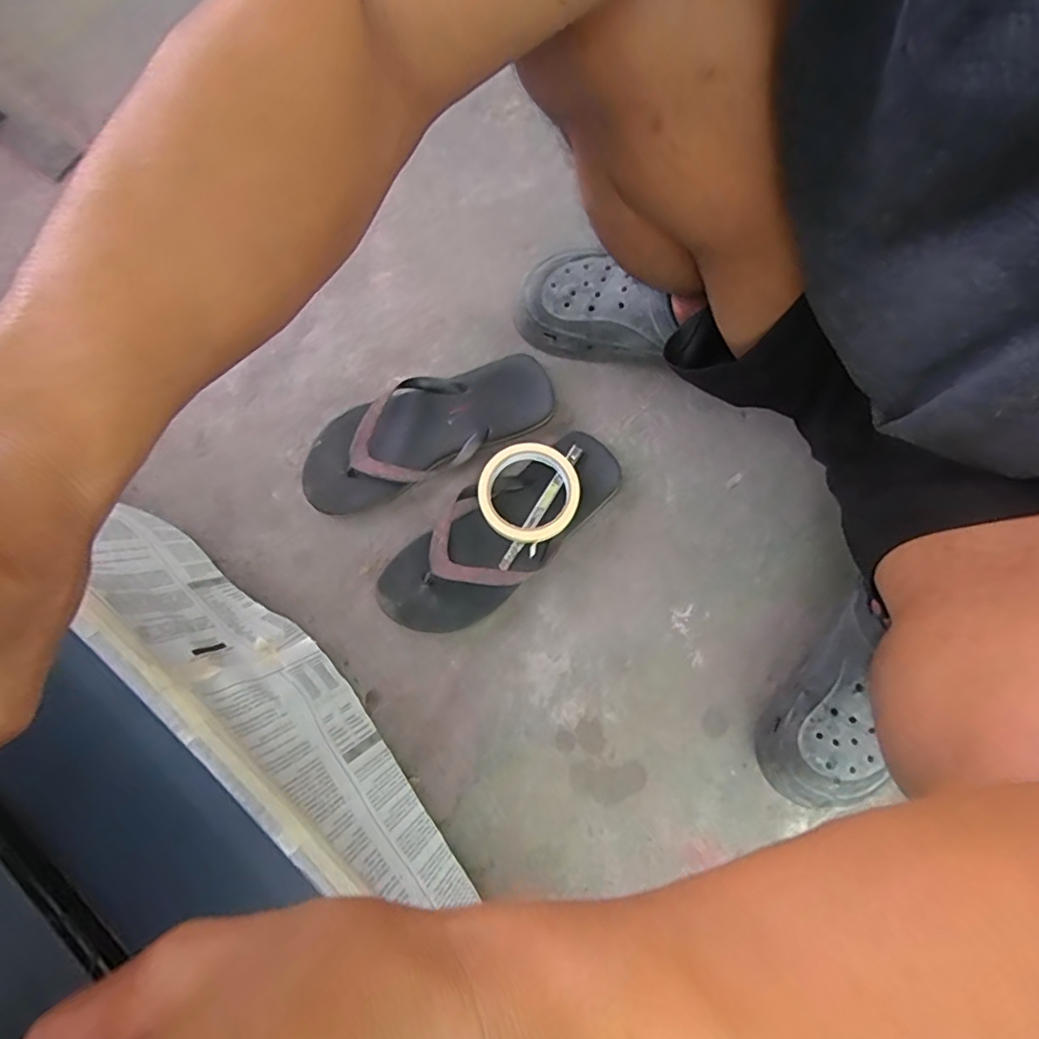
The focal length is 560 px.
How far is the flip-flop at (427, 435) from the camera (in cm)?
58.0
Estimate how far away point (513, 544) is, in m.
0.54
